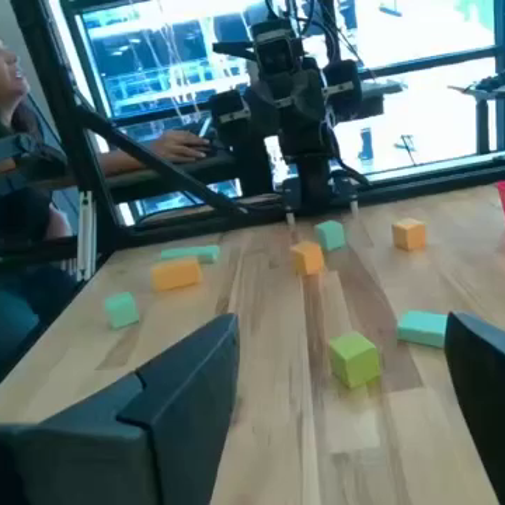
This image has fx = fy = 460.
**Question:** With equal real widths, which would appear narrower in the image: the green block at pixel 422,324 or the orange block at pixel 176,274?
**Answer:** The orange block

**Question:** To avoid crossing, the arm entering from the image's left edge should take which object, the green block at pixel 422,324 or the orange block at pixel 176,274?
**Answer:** The orange block

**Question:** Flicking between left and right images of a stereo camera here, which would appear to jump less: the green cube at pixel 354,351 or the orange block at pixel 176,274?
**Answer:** The orange block

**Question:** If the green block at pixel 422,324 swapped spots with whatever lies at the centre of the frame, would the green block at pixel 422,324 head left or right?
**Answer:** Left

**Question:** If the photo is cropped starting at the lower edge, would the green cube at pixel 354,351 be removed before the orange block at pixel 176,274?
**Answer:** Yes

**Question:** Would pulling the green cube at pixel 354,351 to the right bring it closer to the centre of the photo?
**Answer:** No

